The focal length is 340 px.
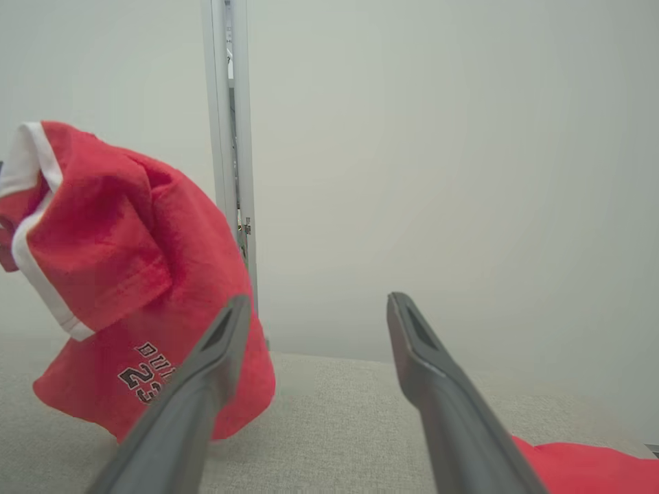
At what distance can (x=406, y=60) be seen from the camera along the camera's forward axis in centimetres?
56.8

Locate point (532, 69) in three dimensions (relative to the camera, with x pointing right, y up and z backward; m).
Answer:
(0.309, 0.270, -0.544)

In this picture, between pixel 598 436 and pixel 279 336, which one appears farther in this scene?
pixel 279 336

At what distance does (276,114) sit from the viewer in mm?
615

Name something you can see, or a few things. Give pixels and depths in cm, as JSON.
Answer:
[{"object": "garment", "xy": [136, 288], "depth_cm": 17.1}]

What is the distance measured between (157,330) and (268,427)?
0.152m

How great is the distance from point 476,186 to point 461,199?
1.17 inches

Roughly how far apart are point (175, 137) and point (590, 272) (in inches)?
30.78

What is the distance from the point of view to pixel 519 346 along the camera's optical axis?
65.2 cm

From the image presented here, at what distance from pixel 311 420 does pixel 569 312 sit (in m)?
0.552

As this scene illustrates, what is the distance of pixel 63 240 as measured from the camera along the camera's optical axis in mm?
149

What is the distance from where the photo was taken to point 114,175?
0.523 ft

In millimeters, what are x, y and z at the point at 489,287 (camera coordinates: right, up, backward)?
(295, -75, -633)

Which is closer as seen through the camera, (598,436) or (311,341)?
(598,436)

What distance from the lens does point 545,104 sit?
1.808 ft

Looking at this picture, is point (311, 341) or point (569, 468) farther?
point (311, 341)

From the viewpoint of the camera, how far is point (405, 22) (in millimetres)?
556

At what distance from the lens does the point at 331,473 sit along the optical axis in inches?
9.90
